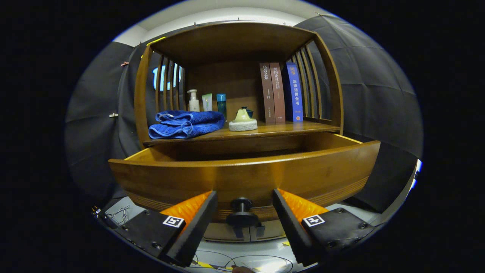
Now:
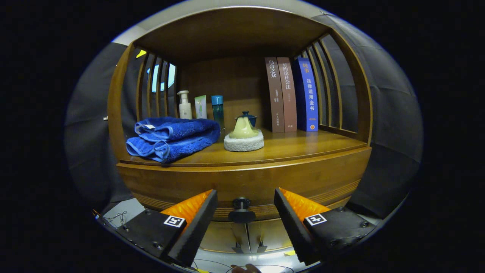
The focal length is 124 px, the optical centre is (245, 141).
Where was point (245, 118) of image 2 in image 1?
[244, 109]
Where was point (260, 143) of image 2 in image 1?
[255, 125]
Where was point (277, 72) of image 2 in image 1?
[269, 75]
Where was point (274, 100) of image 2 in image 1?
[266, 97]
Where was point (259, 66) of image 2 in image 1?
[255, 70]
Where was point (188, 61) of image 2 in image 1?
[195, 65]
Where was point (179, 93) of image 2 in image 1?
[189, 91]
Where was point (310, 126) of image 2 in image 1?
[296, 117]
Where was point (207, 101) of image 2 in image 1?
[213, 98]
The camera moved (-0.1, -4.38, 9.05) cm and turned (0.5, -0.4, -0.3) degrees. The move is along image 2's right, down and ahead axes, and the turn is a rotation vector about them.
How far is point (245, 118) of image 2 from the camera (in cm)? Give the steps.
Same point in image 1: (244, 109)
Lens distortion: too large to triangulate
Depth by eye ≈ 22.4 cm
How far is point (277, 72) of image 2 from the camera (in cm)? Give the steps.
Same point in image 1: (269, 75)
Lens distortion: too large to triangulate
Depth by eye ≈ 29.0 cm
